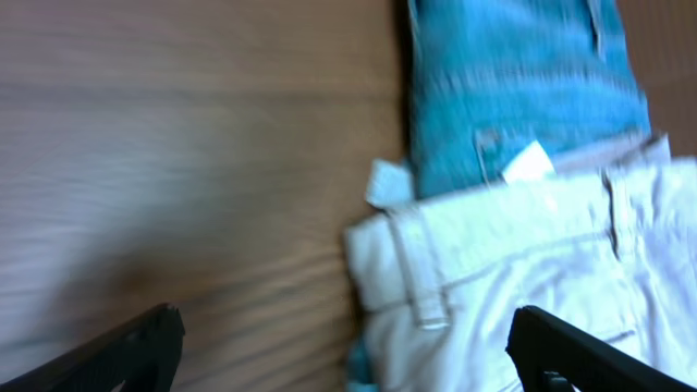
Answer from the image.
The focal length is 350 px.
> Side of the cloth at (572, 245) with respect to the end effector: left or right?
right
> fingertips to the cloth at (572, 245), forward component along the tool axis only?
8.7 centimetres
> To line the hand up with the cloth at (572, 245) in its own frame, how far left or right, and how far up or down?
12.0 centimetres to the right, 3.1 centimetres down
